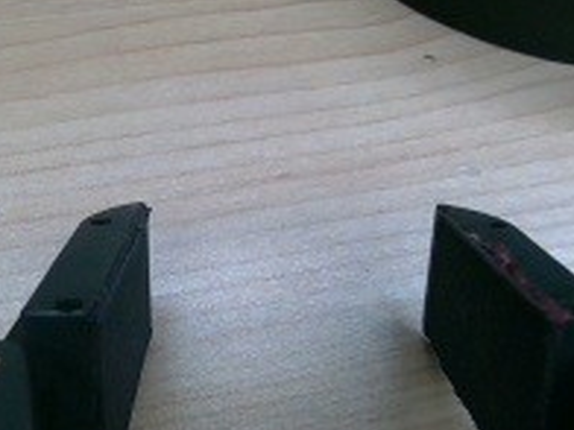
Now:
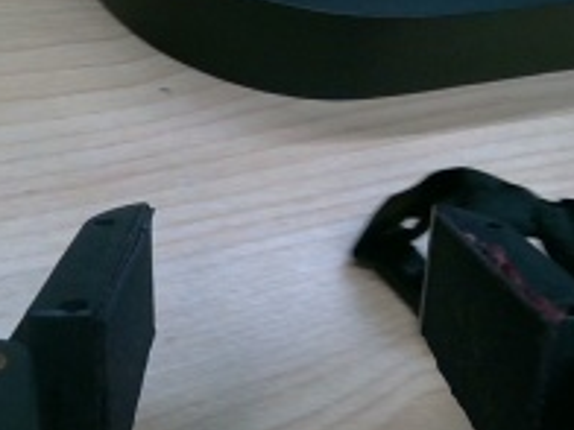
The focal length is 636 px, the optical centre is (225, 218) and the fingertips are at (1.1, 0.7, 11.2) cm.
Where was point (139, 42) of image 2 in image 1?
[390, 0]
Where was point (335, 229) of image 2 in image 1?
out of view
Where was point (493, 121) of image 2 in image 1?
out of view
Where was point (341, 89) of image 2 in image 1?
out of view
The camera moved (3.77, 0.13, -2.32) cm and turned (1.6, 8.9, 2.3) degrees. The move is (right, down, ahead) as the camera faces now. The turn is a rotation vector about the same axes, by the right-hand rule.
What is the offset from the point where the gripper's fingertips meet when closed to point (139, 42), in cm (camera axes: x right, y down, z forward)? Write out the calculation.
Match in image 1: (390, 0)
Lens distortion: small
Without the rotation = (390, 0) rotated by (-1.6, -8.9, -2.3) degrees = (279, 21)
Disparity in x = 279 - 139 = 140 px
Pixels from centre = 279 - 225 = 54 px
Depth = (focal length × move right - pixels from centre × move ahead) / disparity = (636 × 3.77 - 54 × (-2.32)) / 140 = (2397.72 - (-125.28)) / 140 = 2523 / 140 = 18.0 cm
Right of the camera = (x - centre x) × depth / focal length = (139 - 225) × 18.0 / 636 = -2.4 cm
Down from the camera = (y - centre y) × depth / focal length = (42 - 218) × 18.0 / 636 = -5.0 cm
Offset = (right, down, depth) - fingertips = (-2.4, -5.0, 18.0) - (1.1, 0.7, 11.2) = (-3.5, -5.7, 6.8) cm
Would closing now pinch that exact spot? no
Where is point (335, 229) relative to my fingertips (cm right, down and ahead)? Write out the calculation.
Match in image 1: out of view, so can't triangulate
Depth ≈ 15.3 cm
Right of the camera = (x - centre x) × depth / focal length = (335 - 225) × 15.3 / 636 = 2.6 cm
Down from the camera = (y - centre y) × depth / focal length = (229 - 218) × 15.3 / 636 = 0.3 cm
Offset = (right, down, depth) - fingertips = (2.6, 0.3, 15.3) - (1.1, 0.7, 11.2) = (1.5, -0.4, 4.1) cm
Would closing now pinch that exact spot? no
